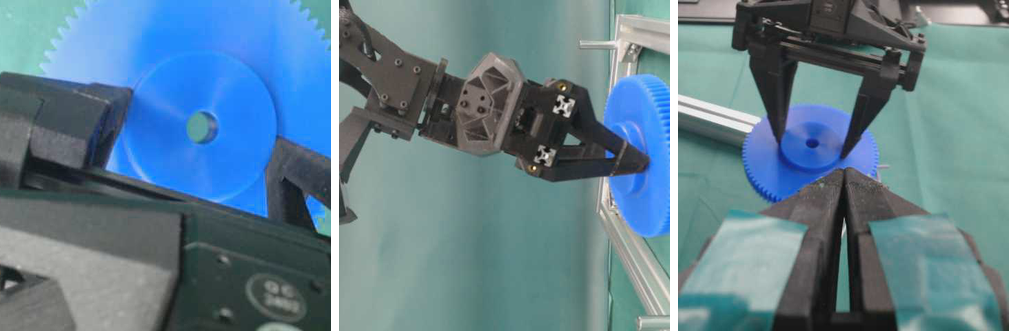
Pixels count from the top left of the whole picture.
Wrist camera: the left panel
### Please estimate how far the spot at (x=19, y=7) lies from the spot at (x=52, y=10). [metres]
0.016 metres.

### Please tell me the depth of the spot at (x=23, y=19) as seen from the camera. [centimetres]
28.2 centimetres.

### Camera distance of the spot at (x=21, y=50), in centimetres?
28.5 centimetres.

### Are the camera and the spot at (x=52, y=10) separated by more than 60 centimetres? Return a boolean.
False

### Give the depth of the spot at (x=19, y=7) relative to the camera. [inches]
11.0 inches.

